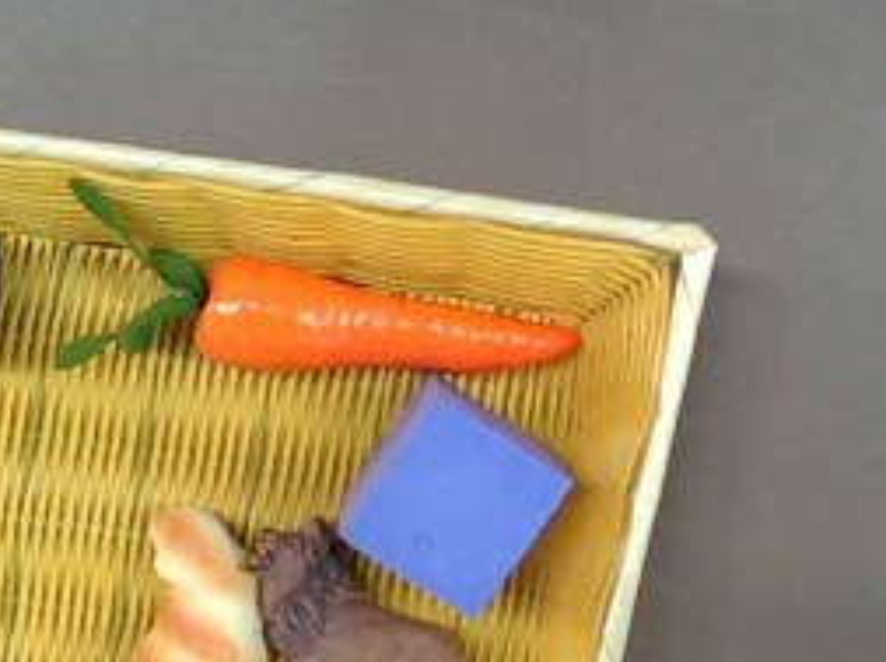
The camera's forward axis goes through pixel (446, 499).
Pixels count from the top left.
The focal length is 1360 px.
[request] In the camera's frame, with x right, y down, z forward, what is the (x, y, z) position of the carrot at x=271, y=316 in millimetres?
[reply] (-64, -67, 500)
